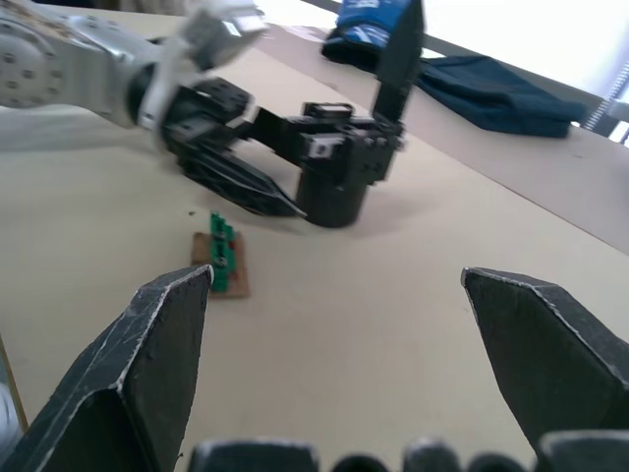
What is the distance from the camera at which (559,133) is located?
1.836 ft

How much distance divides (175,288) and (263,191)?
162mm

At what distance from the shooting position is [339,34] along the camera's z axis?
0.629 meters

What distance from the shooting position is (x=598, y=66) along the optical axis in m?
0.706

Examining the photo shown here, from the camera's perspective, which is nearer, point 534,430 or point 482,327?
point 534,430

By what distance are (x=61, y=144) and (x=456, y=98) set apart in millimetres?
474

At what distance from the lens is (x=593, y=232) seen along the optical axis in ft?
1.085

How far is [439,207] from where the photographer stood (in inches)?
12.24

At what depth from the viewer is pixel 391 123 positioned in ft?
0.808

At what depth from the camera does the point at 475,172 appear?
0.380 metres

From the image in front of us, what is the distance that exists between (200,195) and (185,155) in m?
0.033

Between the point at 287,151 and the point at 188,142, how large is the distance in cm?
6.1

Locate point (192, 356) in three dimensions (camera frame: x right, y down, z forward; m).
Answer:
(-0.028, 0.027, 0.086)

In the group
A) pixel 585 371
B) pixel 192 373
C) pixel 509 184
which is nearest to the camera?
pixel 585 371

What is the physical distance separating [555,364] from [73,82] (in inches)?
12.21

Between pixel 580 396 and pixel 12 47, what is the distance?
0.320m

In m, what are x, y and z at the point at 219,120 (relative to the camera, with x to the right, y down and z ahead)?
(-0.064, -0.076, 0.252)

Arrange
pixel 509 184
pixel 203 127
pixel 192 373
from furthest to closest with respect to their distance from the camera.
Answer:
pixel 509 184, pixel 203 127, pixel 192 373

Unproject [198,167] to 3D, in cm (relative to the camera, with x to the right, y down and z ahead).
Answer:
(-7.3, -4.2, 23.7)

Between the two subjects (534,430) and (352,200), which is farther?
(352,200)

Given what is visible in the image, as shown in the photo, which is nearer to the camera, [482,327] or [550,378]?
[550,378]

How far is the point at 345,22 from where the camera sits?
26.93 inches

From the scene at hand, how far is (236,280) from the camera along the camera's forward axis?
0.203 metres
